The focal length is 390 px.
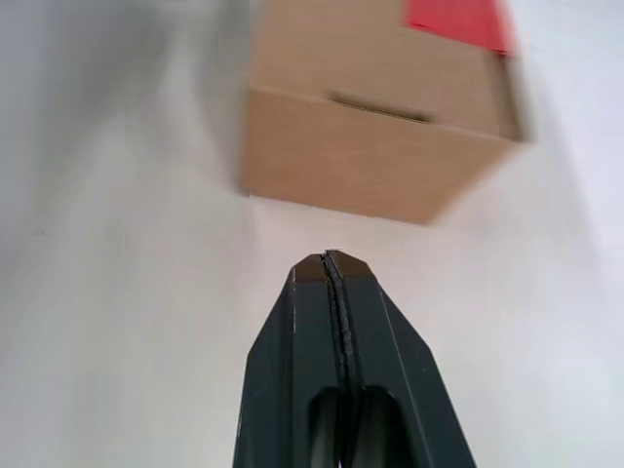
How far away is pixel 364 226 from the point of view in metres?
0.175

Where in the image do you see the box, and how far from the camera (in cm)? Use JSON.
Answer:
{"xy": [380, 108], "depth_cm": 12.8}

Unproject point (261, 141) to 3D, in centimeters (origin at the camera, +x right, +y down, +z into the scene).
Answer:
(-1.6, -3.3, 14.0)

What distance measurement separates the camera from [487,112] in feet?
0.453

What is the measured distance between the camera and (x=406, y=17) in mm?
154

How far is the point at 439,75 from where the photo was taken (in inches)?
5.58

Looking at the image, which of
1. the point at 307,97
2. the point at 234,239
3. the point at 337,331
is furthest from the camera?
the point at 234,239

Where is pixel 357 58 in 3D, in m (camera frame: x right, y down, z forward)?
(0.018, -0.062, 0.136)

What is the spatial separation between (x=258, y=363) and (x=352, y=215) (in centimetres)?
12.2

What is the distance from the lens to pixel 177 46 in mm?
198

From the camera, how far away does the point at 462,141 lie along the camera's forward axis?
13.4 cm

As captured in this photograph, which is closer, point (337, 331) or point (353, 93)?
point (337, 331)

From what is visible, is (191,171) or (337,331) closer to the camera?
(337,331)

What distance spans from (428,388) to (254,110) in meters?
0.101

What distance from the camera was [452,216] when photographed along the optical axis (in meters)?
0.186

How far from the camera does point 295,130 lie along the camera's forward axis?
134 mm

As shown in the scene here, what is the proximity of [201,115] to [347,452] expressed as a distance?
16.2cm

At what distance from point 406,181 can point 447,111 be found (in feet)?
0.104
